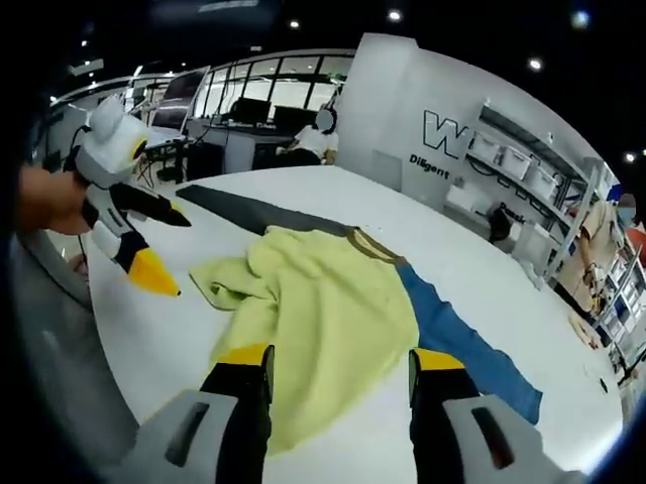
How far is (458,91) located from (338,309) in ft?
9.423

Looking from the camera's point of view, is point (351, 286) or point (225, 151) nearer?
point (351, 286)

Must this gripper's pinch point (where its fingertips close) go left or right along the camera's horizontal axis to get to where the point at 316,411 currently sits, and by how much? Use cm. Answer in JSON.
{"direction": "left", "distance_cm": 2.9}

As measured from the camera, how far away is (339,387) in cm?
18.5

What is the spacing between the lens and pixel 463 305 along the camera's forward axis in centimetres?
37.1

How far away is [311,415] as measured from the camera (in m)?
0.151

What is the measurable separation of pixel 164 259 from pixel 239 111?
2724 mm

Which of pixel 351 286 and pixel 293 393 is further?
pixel 351 286

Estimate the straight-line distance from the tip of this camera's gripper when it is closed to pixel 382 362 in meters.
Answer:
0.128

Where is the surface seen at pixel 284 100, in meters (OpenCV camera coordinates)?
(-0.984, -2.887, 3.188)

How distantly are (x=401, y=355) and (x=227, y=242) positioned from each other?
1.046 ft

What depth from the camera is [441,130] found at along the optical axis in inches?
79.75

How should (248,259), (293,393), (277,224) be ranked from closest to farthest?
(293,393) → (248,259) → (277,224)

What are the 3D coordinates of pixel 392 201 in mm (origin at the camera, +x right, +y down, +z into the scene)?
(232, -214, 845)

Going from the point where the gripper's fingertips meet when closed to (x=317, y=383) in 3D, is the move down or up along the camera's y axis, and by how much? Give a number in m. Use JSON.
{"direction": "down", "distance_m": 0.071}

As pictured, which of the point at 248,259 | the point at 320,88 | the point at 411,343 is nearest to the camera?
the point at 411,343

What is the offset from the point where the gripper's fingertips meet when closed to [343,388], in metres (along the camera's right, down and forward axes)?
(-0.004, 0.083, 0.058)

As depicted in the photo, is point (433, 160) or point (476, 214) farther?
point (433, 160)

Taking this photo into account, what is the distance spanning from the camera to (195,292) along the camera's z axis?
0.229m

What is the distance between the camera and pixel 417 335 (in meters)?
0.268

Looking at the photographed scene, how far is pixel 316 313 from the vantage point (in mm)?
262

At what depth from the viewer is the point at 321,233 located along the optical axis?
0.431m

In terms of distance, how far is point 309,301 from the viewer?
275mm

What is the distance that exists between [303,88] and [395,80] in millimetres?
1891

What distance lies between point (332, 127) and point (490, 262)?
205.1 cm

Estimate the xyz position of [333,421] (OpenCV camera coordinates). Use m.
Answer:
(-0.002, 0.160, 0.154)

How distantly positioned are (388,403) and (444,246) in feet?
1.772
